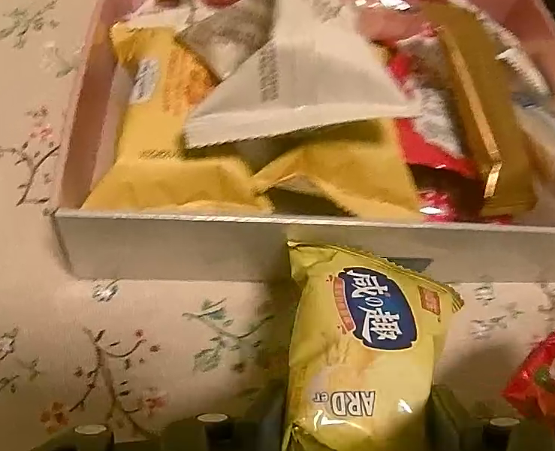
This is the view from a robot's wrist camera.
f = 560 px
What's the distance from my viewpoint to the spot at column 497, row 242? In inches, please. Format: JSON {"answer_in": 8.1}
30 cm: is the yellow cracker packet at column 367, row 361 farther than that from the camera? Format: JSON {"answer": false}
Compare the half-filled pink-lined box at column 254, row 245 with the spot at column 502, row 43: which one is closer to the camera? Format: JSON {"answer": "half-filled pink-lined box at column 254, row 245"}
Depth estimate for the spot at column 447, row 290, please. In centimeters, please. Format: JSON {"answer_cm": 17.0}
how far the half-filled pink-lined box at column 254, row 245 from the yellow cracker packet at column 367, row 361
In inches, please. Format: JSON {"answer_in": 2.8}
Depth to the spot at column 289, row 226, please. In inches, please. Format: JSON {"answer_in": 7.4}
